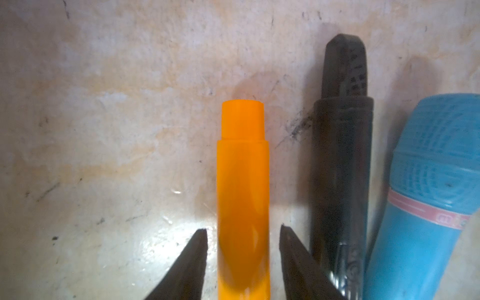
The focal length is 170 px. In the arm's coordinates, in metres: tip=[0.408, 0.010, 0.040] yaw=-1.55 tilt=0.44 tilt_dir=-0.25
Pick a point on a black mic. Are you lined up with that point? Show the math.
Black mic: at (340, 169)
Where the gripper would land: (242, 244)
Error right in the image ≈ 0.054 m
Error up in the image ≈ 0.040 m
Image right, in the arm's axes = (cos(yaw), sin(yaw)) = (cos(-1.55), sin(-1.55)) = (0.021, -1.000)
Image up, in the arm's axes = (-sin(yaw), cos(yaw)) = (1.000, 0.021)
Move = error right · image right + error up · image up = 0.054 · (0.021, -1.000) + 0.040 · (1.000, 0.021) = (0.041, -0.053) m
Goal = tip + move = (0.408, 0.010) + (0.041, -0.053) = (0.449, -0.043) m
Length of the move = √(0.041² + (-0.053)²) = 0.067 m
Lined up (within 0.02 m)? 0.067 ≥ 0.02, so no
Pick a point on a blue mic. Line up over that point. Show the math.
Blue mic: at (426, 208)
Where the gripper would land: (242, 244)
Error right in the image ≈ 0.105 m
Error up in the image ≈ 0.019 m
Image right, in the arm's axes = (cos(yaw), sin(yaw)) = (cos(-1.55), sin(-1.55)) = (0.021, -1.000)
Image up, in the arm's axes = (-sin(yaw), cos(yaw)) = (1.000, 0.021)
Move = error right · image right + error up · image up = 0.105 · (0.021, -1.000) + 0.019 · (1.000, 0.021) = (0.021, -0.105) m
Goal = tip + move = (0.408, 0.010) + (0.021, -0.105) = (0.429, -0.095) m
Length of the move = √(0.021² + (-0.105)²) = 0.107 m
Lined up already (within 0.02 m)? 0.107 ≥ 0.02, so no
